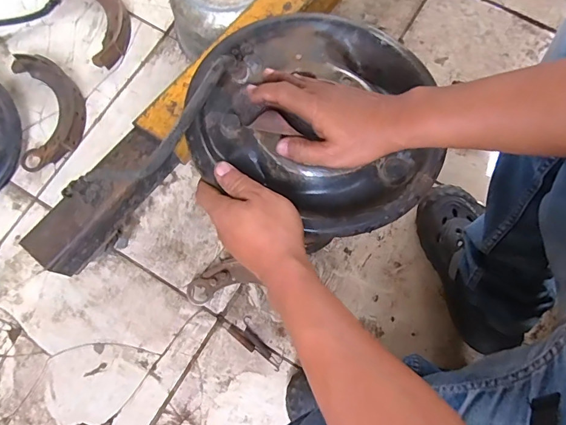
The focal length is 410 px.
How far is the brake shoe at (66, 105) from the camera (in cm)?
75.9
